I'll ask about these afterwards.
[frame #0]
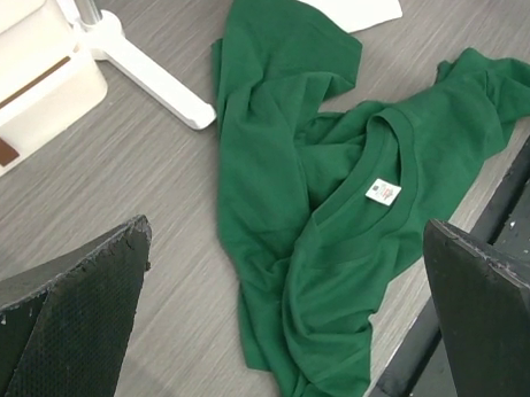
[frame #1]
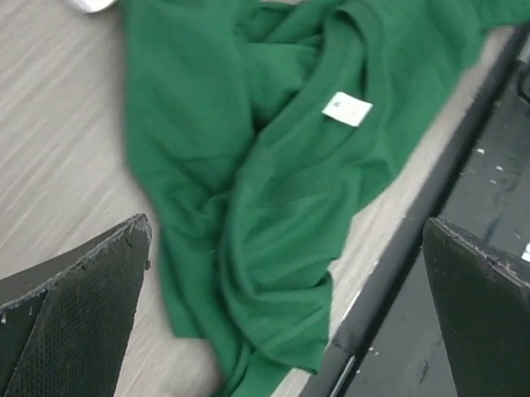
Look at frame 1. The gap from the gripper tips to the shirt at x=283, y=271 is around 19.6 cm.
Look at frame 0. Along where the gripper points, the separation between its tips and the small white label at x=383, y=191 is 22.0 cm.
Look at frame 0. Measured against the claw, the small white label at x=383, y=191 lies right.
